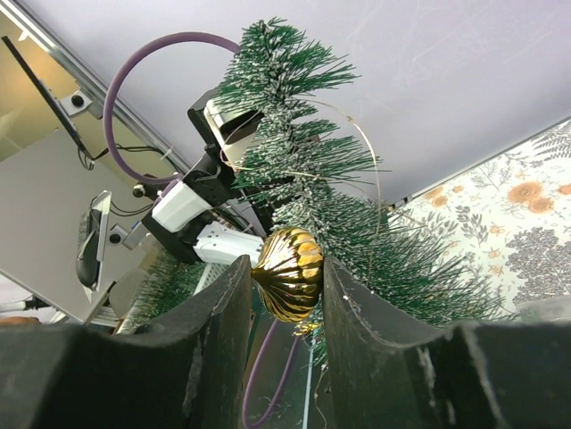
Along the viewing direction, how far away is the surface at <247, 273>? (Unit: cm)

11.7

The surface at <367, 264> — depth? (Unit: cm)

19.3

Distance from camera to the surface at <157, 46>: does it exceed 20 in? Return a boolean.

False

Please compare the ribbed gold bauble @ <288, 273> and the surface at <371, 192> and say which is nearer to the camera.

ribbed gold bauble @ <288, 273>

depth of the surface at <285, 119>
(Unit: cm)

18.2

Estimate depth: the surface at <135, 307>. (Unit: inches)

27.7

